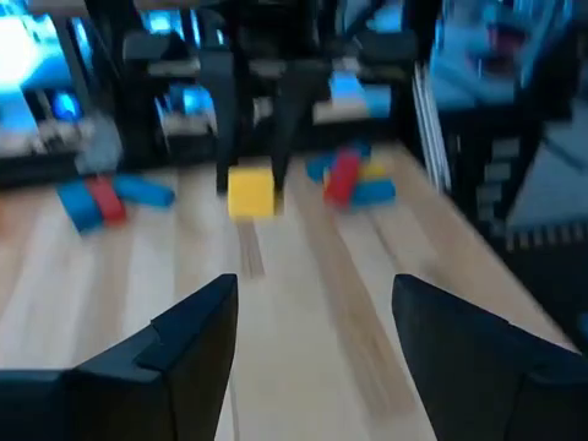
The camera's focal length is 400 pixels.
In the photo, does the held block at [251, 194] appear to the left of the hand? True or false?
true
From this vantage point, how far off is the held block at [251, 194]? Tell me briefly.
Relative to the camera, the held block at [251, 194] sits at a depth of 25.0 centimeters.
